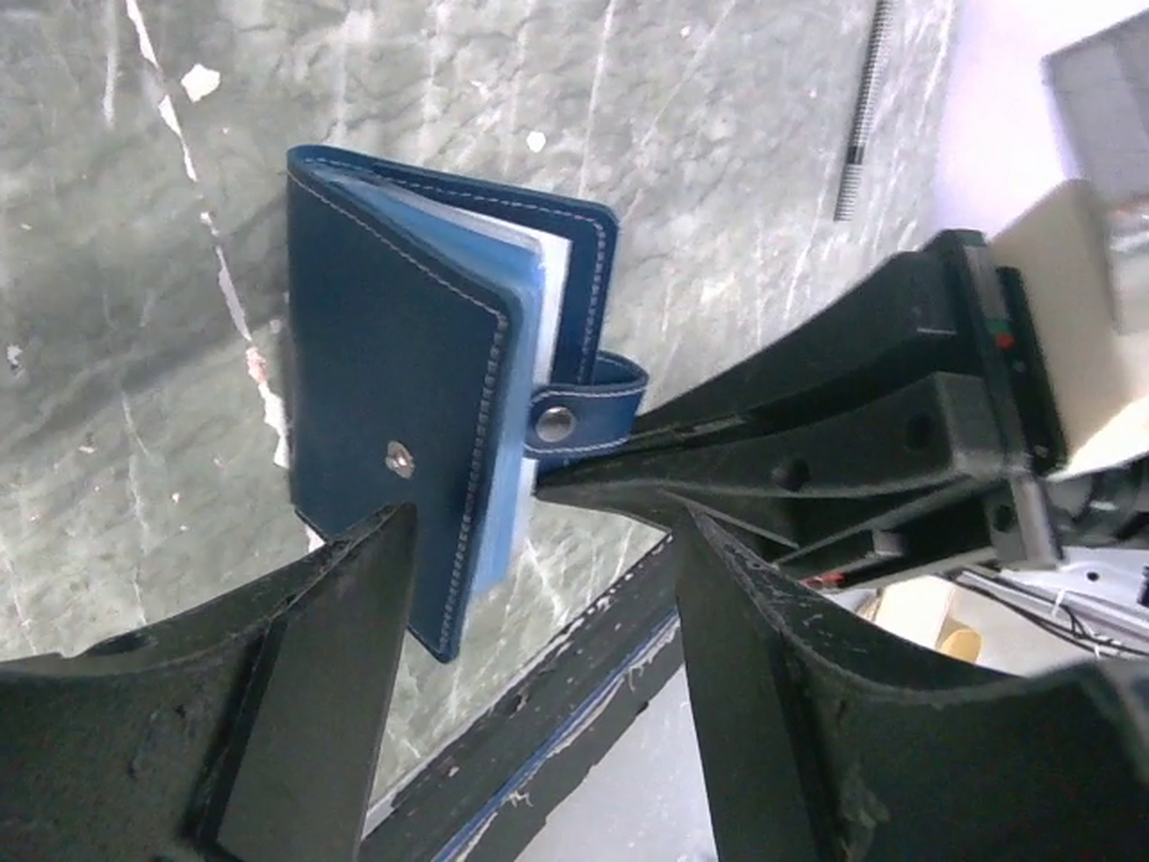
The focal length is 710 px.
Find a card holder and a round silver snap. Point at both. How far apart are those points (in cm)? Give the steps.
Card holder: at (421, 331), depth: about 14.4 cm
Round silver snap: at (557, 422), depth: about 16.8 cm
Difference across the image: about 3.3 cm
Depth difference = 16.8 - 14.4 = 2.4 cm
Straight-line distance = sqrt(difference across the image^2 + depth difference^2) = sqrt(3.3^2 + 2.4^2) = 4.1 cm
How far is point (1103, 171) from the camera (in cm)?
10.9
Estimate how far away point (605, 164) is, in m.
0.273
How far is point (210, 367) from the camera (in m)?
0.181
